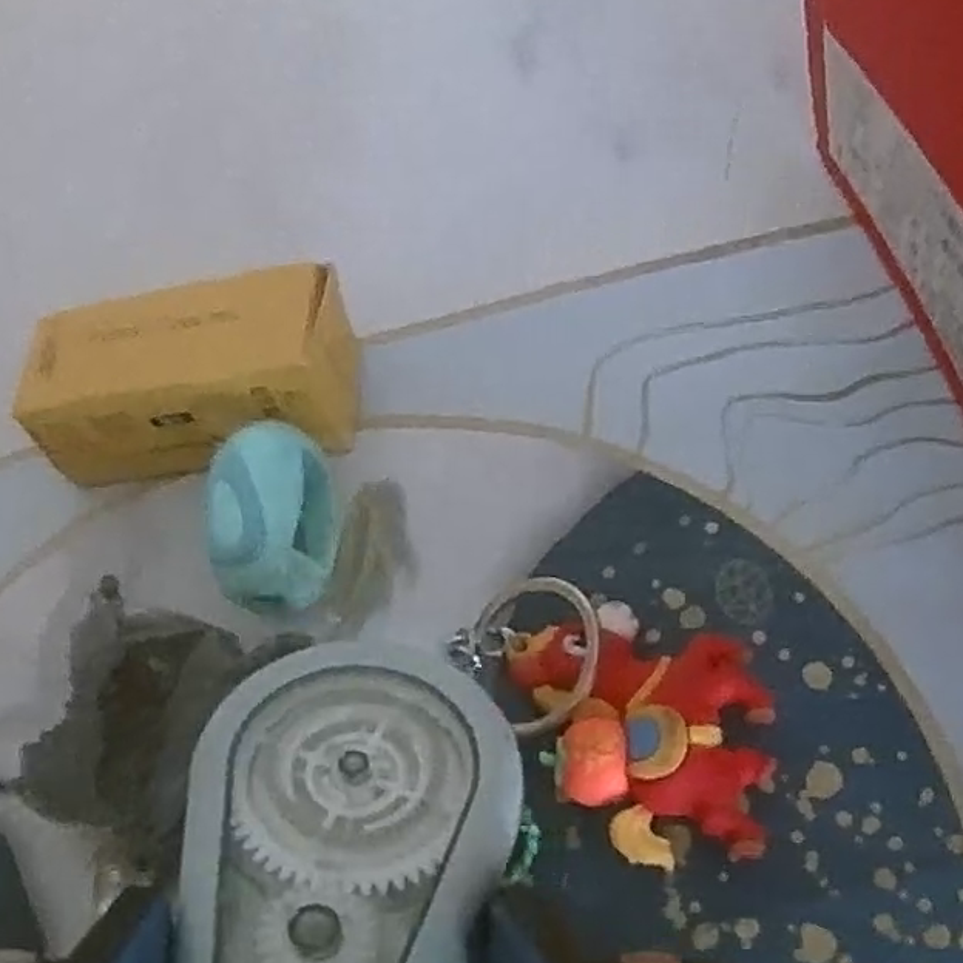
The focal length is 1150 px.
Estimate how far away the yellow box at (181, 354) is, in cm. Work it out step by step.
Physical size ≈ 4.1 cm
Opposite edges: (172, 289), (198, 468)
Size in the image = √((198 - 172)² + (468 - 289)²) = 181 px
Distance = focal length · physical size / size in the image = 1150 · 4.1 / 181 = 26.0 cm
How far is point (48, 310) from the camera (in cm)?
31.1
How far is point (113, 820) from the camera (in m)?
0.203
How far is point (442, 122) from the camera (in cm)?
29.5
